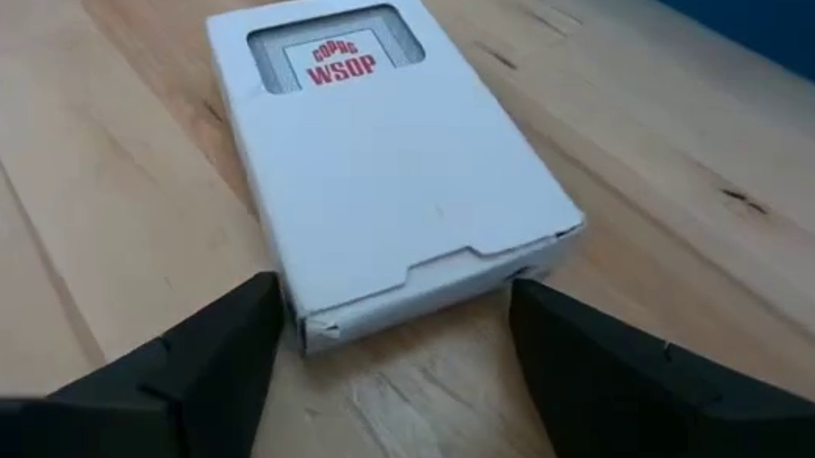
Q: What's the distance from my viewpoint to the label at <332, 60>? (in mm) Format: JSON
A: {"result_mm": 123}
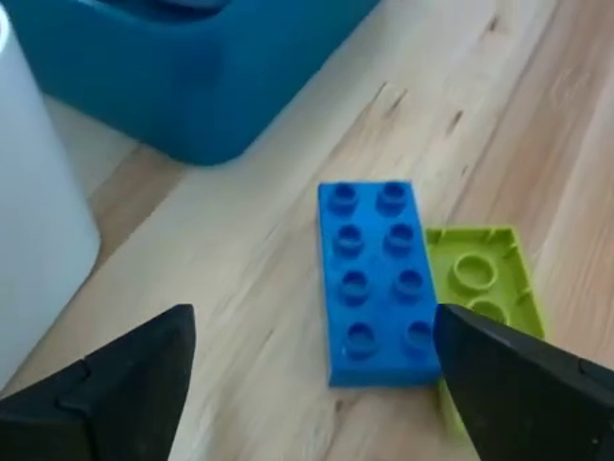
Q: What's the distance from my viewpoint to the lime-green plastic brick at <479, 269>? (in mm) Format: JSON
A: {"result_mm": 141}
